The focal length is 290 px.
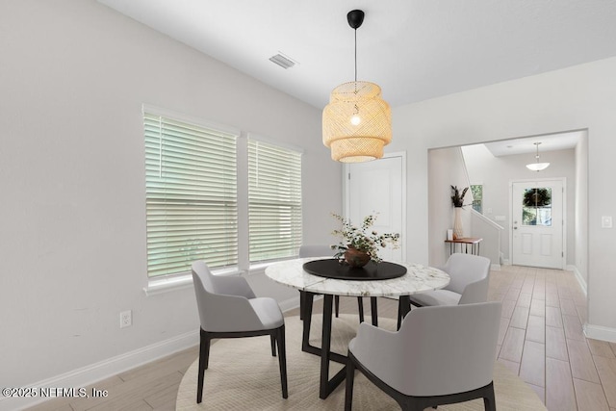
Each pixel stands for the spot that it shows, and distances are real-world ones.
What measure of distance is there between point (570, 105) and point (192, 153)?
3.84m

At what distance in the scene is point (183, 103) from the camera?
264 centimetres

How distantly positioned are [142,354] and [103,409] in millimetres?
539

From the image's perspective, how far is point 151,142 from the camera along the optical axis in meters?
2.44

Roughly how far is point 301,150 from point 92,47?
2363 millimetres

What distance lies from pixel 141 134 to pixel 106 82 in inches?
16.7

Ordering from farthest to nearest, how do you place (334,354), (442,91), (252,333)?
(442,91), (334,354), (252,333)

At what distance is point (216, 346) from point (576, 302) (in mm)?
4661

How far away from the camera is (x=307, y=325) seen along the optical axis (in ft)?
7.79

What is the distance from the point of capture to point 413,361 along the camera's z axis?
3.77 feet

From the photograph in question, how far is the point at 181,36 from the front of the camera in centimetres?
253

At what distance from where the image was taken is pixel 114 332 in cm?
218

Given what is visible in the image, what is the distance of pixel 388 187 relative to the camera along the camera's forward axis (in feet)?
13.9

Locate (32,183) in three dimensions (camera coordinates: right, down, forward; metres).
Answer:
(-1.76, -0.14, 1.85)

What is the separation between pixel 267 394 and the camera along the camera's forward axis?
189 centimetres

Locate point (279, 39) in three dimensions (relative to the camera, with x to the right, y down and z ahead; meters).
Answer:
(-0.25, -1.47, 2.57)

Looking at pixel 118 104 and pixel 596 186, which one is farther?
pixel 596 186

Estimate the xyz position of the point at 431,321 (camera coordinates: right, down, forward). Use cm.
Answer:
(47, 44, 111)

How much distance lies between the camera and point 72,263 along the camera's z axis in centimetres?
200

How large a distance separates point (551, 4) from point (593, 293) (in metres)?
2.66

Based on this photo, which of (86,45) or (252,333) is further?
(86,45)

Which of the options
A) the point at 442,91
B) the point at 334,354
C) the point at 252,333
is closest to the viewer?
the point at 252,333
